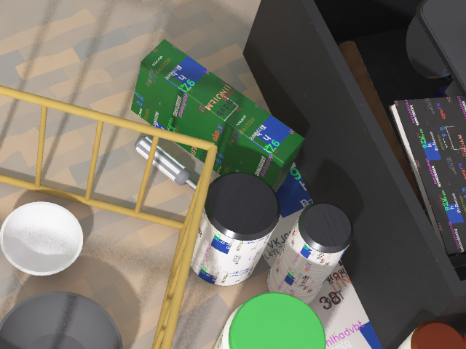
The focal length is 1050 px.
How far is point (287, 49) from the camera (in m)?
1.10
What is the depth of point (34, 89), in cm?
113.5
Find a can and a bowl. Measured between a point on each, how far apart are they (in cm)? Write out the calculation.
Can: pixel (311, 251), depth ≈ 95.8 cm
Bowl: pixel (41, 238), depth ≈ 104.2 cm
Gap across the image ≈ 26.2 cm
Depth gap = 104.2 - 95.8 = 8.4 cm
Straight-line distance = sqrt(gap across the image^2 + depth gap^2) = sqrt(26.2^2 + 8.4^2) = 27.5 cm
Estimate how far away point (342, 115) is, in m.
1.02
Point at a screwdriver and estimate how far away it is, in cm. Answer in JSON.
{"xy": [165, 163], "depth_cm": 109.9}
